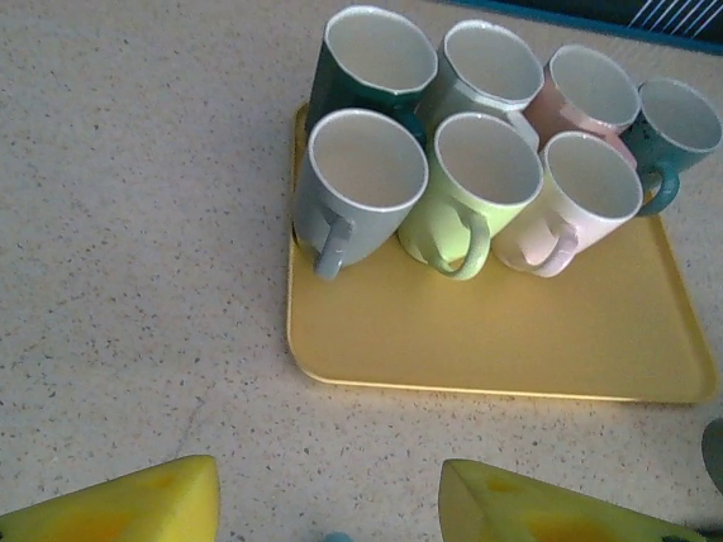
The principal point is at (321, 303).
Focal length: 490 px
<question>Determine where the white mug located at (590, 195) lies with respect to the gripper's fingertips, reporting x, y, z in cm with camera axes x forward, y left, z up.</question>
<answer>(28.5, -20.7, 11.7)</answer>
